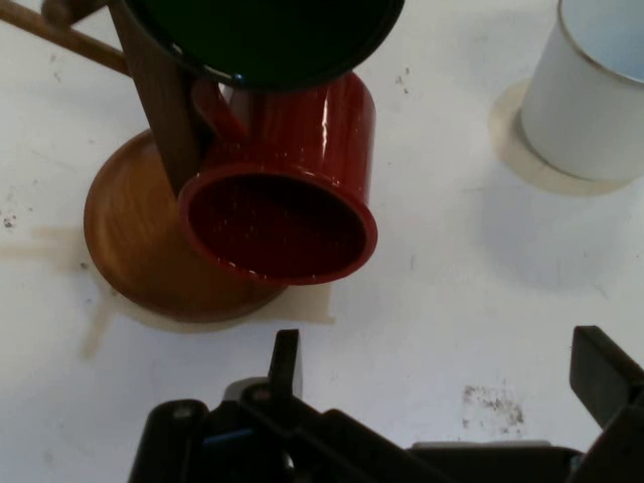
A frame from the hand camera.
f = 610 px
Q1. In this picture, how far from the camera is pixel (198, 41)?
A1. approximately 0.205 meters

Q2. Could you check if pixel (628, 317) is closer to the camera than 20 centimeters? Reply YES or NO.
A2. NO

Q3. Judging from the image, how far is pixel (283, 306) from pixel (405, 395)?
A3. approximately 0.089 meters

